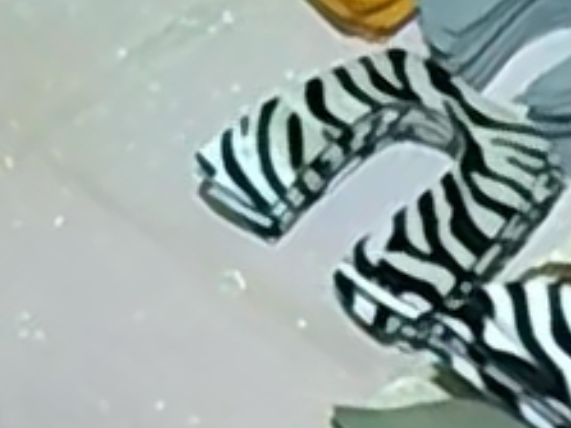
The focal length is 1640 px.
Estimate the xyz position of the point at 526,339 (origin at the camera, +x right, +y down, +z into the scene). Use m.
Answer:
(0.102, 0.053, 0.693)

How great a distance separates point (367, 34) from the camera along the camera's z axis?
889 mm

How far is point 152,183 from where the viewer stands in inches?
33.69

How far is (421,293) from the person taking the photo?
2.464ft

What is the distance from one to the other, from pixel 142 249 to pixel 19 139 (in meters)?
0.117

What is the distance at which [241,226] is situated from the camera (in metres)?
0.821

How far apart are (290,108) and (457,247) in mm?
121

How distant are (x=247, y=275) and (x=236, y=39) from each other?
0.183 metres

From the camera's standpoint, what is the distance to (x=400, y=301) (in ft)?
2.479

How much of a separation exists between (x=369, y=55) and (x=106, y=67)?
0.159 meters

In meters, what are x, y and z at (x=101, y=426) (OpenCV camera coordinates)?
(-0.085, 0.098, 0.758)

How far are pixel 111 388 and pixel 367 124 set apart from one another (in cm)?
18.9

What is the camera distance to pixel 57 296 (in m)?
0.812

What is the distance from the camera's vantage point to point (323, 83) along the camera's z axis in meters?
0.845

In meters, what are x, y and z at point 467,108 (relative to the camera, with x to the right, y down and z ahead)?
(0.091, -0.053, 0.823)

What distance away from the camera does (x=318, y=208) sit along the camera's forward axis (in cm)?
83.2

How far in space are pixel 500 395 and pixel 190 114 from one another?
0.895 feet

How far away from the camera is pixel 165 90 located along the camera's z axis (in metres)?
0.918
